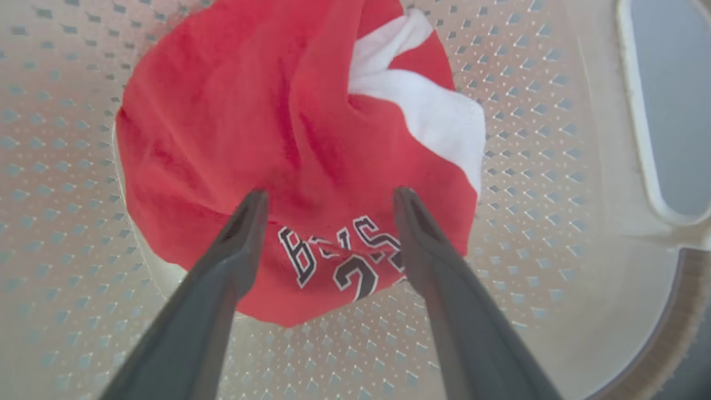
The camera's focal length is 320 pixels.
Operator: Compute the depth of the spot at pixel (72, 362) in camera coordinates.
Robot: About 14.7 centimetres.
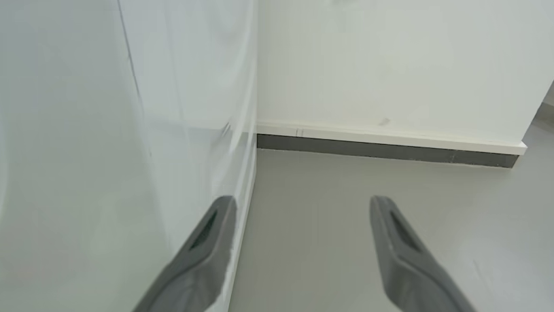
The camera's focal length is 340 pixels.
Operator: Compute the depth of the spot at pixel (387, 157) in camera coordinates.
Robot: About 86.1 centimetres.
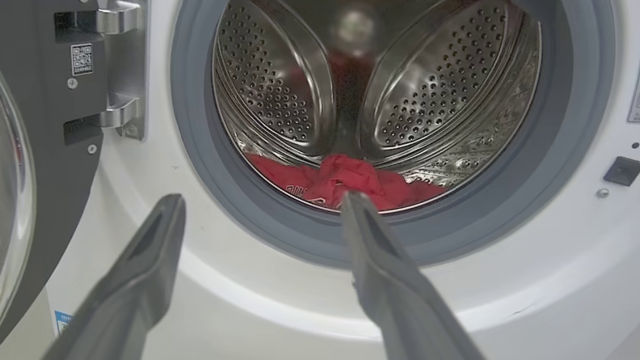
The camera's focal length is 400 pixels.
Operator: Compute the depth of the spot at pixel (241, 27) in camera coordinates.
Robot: About 66.9 centimetres.
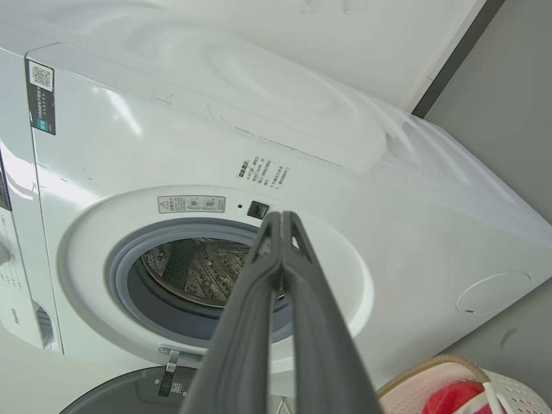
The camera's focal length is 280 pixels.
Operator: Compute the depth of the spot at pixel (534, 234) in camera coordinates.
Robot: About 36.8 centimetres.
